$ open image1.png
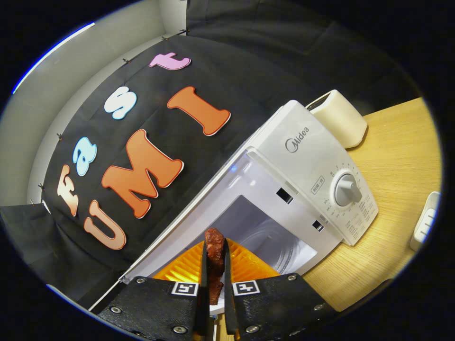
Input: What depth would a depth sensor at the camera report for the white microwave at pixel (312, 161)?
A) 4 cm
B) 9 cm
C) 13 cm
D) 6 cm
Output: C) 13 cm
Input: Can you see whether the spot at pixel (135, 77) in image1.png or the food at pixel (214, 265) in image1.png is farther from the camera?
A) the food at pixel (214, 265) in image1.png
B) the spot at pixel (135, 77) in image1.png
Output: B) the spot at pixel (135, 77) in image1.png
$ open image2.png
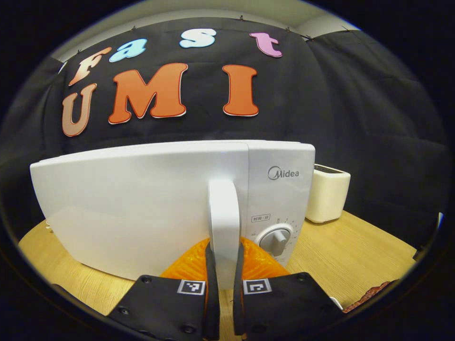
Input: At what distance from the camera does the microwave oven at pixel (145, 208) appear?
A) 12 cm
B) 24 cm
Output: A) 12 cm
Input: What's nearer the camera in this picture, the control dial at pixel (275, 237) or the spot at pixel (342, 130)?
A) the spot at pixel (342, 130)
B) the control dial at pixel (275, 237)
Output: B) the control dial at pixel (275, 237)
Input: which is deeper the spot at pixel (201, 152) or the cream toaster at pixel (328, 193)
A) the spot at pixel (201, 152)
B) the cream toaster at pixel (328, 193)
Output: B) the cream toaster at pixel (328, 193)
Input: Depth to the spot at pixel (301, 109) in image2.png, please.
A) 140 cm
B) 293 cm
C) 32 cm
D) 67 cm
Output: D) 67 cm
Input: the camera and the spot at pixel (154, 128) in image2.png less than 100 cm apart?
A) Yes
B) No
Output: A) Yes
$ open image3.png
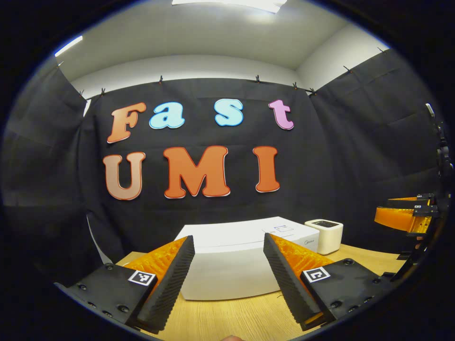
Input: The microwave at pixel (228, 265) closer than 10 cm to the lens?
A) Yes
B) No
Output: B) No
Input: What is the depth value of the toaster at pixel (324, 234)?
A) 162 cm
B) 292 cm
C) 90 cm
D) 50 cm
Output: D) 50 cm
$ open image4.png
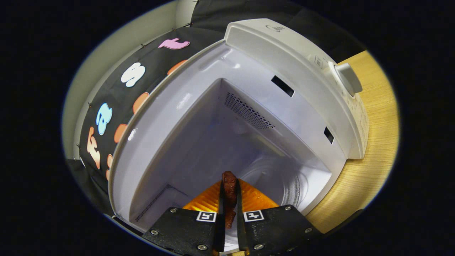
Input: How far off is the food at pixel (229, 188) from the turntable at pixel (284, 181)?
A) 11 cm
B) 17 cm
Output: A) 11 cm
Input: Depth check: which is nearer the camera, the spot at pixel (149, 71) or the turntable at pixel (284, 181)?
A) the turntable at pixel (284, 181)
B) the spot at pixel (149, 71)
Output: A) the turntable at pixel (284, 181)
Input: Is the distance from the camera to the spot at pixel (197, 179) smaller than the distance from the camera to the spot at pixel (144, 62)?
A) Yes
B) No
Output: A) Yes
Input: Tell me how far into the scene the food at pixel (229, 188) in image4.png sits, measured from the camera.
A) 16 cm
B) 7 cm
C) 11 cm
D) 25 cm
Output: C) 11 cm
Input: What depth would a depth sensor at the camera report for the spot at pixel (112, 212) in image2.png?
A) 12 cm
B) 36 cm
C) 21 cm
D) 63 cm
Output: A) 12 cm
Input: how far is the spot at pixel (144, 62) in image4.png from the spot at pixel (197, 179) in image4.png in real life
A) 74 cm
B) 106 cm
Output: B) 106 cm
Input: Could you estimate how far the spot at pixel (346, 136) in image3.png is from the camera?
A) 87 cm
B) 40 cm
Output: A) 87 cm
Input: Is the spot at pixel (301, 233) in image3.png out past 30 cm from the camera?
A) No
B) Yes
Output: B) Yes
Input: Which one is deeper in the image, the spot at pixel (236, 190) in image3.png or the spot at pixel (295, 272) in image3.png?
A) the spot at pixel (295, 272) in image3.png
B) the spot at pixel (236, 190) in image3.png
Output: B) the spot at pixel (236, 190) in image3.png
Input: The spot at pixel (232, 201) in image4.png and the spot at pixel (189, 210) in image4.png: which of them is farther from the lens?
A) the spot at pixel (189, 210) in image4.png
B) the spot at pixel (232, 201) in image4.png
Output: B) the spot at pixel (232, 201) in image4.png
